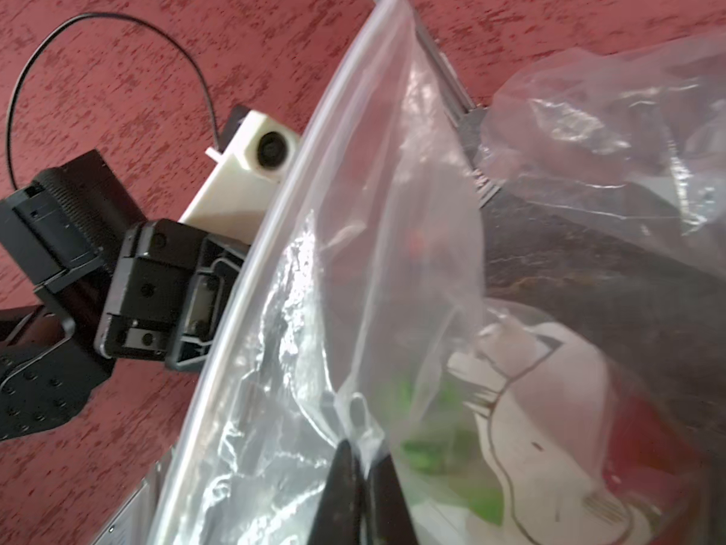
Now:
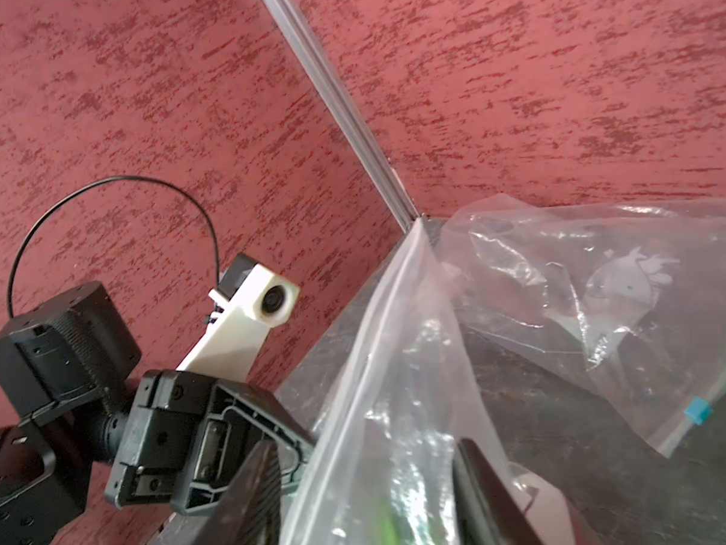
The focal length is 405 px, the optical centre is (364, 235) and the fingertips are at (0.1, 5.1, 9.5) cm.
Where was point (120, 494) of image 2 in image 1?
[106, 343]
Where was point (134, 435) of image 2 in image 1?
[118, 286]
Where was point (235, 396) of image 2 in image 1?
[226, 248]
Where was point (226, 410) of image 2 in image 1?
[216, 262]
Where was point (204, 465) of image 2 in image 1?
[195, 320]
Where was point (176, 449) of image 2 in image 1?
[168, 304]
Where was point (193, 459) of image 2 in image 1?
[185, 313]
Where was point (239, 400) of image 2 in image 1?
[230, 252]
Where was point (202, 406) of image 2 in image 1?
[193, 261]
